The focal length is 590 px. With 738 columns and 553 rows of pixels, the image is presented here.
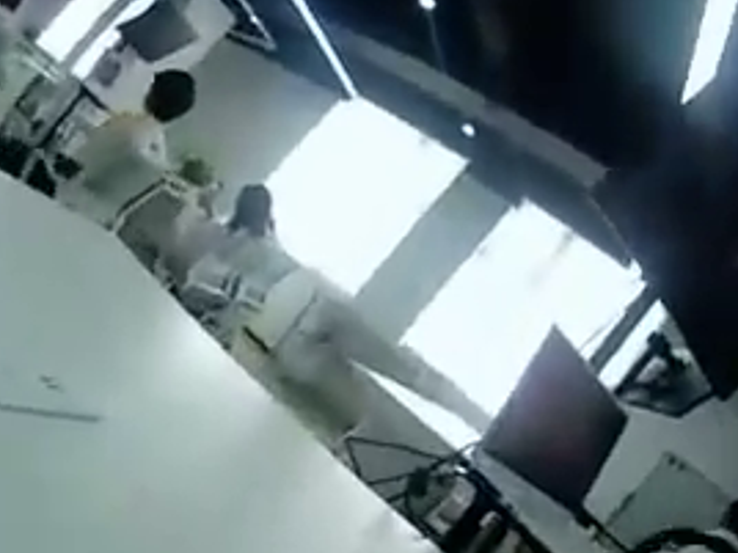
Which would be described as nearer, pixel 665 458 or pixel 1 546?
pixel 1 546

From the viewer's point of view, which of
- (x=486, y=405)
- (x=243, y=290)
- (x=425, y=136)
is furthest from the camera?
(x=425, y=136)

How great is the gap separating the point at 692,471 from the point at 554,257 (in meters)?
2.612

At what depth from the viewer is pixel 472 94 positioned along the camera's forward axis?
438.6 centimetres

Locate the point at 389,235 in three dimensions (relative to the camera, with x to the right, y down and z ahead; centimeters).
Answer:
(17.5, -36.3, 509.5)

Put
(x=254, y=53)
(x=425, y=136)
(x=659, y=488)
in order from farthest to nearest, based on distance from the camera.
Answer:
(x=254, y=53) → (x=425, y=136) → (x=659, y=488)

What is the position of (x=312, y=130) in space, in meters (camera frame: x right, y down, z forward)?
(-0.584, -1.445, 5.595)

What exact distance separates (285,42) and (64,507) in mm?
6251

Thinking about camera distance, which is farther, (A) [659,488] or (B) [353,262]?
(B) [353,262]

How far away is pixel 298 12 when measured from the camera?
4981 millimetres

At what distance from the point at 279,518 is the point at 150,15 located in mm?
3328

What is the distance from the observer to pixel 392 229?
16.766ft

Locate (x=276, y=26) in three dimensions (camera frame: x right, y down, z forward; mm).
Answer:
(-1040, -2636, 5628)

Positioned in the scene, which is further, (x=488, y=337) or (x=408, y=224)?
(x=408, y=224)

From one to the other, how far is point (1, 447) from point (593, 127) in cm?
394.7

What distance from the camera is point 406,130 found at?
5440mm

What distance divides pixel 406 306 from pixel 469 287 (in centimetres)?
55.3

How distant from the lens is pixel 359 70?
17.478ft

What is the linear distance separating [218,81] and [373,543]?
6266 mm

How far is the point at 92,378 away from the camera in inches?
18.00

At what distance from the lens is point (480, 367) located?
4552 millimetres

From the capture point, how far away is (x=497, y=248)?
4885 mm

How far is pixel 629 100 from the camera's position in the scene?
124.80 inches
